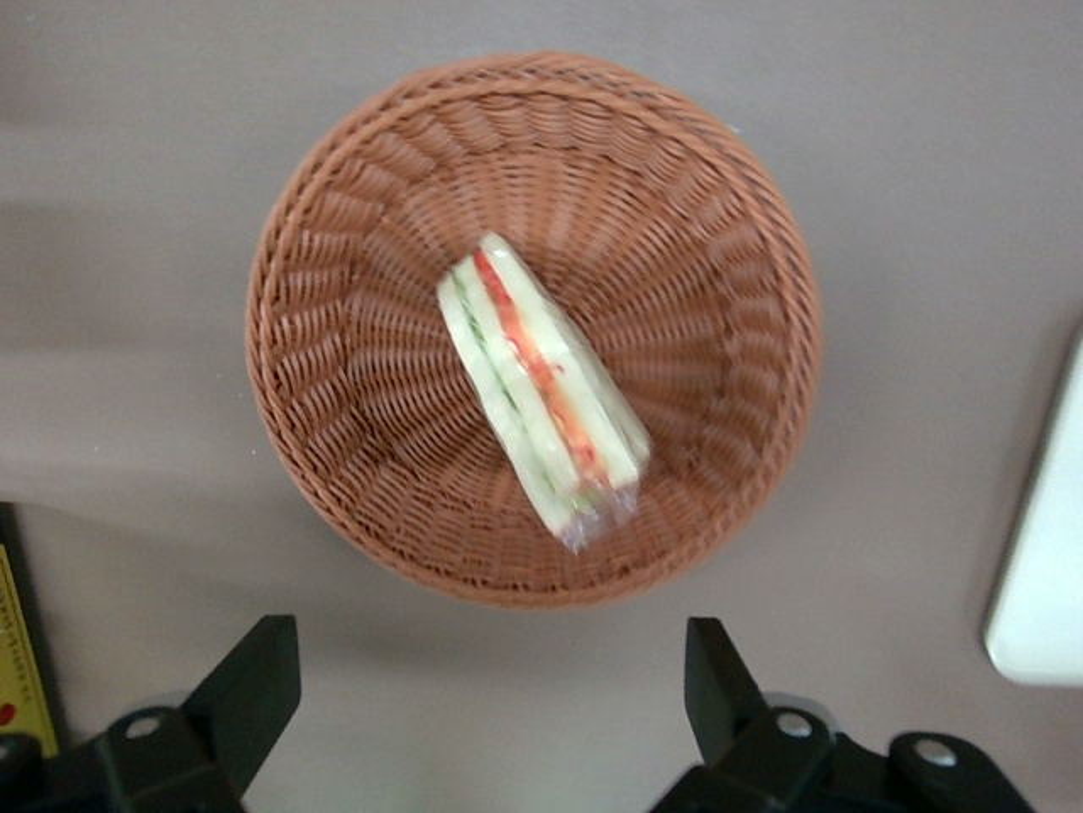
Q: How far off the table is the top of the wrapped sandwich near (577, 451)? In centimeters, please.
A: 12.8 centimeters
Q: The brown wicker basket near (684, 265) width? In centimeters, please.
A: 28.4 centimeters
